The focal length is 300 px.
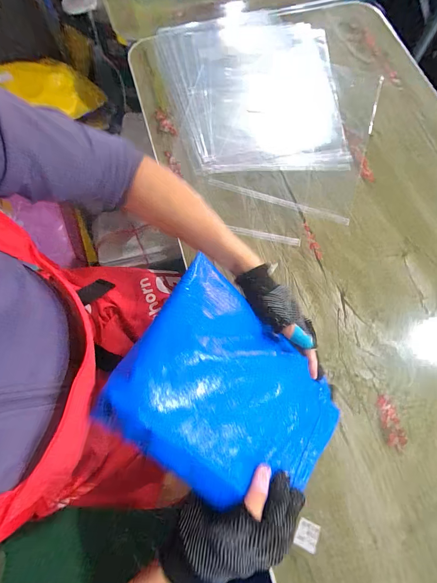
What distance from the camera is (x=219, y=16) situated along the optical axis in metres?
0.663

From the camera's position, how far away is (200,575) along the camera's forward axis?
0.293m

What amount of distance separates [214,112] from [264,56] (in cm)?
18.5

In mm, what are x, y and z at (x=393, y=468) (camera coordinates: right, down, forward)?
(232, 234, 394)

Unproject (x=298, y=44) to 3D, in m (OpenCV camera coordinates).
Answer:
(0.174, -0.536, 0.647)

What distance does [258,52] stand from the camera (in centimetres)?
63.4

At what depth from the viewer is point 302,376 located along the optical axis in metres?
0.359

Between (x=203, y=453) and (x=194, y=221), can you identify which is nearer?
(x=203, y=453)

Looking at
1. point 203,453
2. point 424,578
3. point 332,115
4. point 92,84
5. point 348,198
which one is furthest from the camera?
point 92,84

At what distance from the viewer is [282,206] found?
0.527 metres

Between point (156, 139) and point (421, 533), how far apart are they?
2.365 feet

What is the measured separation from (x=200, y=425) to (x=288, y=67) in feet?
2.358

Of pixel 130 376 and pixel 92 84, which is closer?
pixel 130 376

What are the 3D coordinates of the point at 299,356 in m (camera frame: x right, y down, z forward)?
(0.099, 0.080, 0.362)

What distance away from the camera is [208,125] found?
0.576m

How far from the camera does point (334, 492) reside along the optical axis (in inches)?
15.21

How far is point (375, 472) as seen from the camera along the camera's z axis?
0.393 metres

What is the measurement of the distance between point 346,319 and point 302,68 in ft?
1.780

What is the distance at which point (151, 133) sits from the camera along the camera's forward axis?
569 mm

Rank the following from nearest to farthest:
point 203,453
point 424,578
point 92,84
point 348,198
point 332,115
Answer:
1. point 203,453
2. point 424,578
3. point 348,198
4. point 332,115
5. point 92,84

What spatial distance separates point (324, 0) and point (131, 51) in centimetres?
46.5

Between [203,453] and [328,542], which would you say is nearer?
[203,453]

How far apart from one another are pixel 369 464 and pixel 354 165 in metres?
0.494
